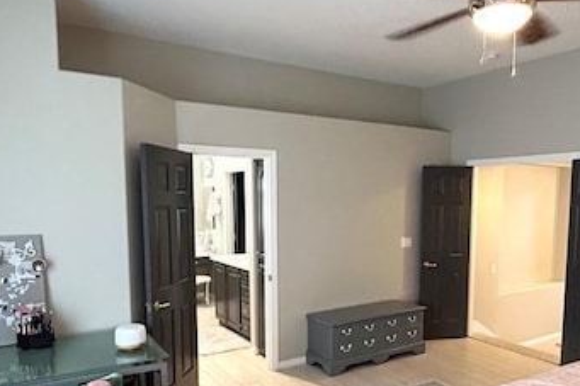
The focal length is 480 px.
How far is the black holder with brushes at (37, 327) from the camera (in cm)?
293.2
